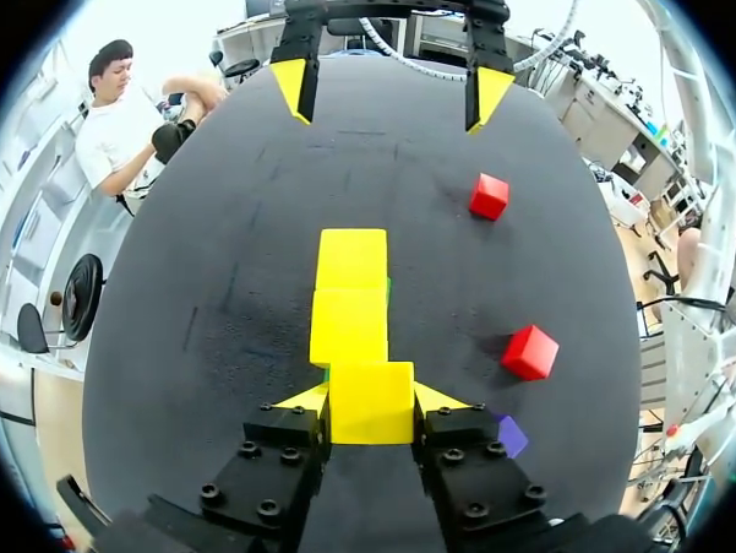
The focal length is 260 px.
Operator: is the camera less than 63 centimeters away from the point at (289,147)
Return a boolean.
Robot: True
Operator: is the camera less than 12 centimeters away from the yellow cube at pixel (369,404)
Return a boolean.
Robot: True
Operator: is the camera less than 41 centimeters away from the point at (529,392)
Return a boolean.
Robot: True
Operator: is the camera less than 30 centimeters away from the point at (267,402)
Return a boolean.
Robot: True
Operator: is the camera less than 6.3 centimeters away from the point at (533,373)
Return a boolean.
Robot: False
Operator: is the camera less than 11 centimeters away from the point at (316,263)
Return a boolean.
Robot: False
